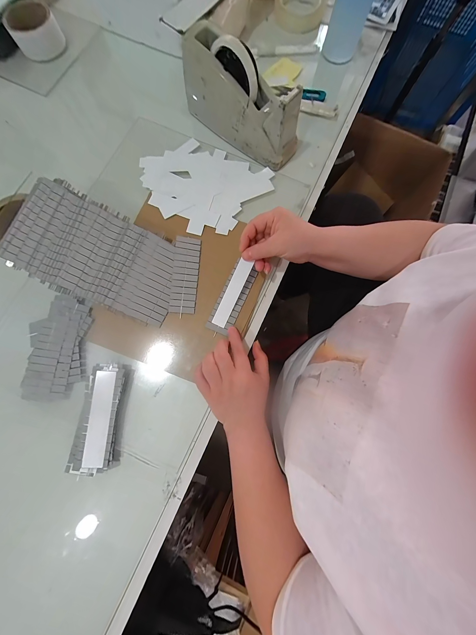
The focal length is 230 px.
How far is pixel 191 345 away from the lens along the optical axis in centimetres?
35.7

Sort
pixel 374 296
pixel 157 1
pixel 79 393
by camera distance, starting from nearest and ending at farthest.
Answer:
1. pixel 374 296
2. pixel 79 393
3. pixel 157 1

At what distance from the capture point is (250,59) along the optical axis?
0.334m

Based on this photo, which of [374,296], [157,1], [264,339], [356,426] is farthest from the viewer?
[264,339]

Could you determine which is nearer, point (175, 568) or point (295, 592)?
point (295, 592)

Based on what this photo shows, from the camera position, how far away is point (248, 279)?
1.240ft

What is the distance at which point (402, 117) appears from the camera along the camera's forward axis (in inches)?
53.54

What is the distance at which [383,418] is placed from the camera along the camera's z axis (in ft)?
0.693

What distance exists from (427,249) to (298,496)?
362 millimetres

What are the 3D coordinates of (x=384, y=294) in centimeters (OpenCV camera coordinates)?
(18.2, -2.9, 29.0)

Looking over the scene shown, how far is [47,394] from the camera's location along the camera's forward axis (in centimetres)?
33.7

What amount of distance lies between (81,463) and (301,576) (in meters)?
0.287

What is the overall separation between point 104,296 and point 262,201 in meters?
0.303

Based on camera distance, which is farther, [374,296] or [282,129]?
[282,129]

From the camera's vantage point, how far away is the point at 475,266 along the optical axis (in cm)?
22.3

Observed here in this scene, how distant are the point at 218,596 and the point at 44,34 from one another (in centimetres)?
118.5

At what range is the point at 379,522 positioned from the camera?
0.174m

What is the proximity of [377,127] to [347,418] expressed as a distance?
0.918 meters

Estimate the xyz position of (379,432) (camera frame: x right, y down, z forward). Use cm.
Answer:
(12.5, 10.2, 20.8)

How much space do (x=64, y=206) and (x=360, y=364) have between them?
1.463 ft

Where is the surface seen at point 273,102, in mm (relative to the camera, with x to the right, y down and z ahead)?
(57, -349, 380)

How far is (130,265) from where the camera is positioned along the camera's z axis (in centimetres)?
34.9

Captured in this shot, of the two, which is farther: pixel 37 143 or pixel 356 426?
pixel 37 143
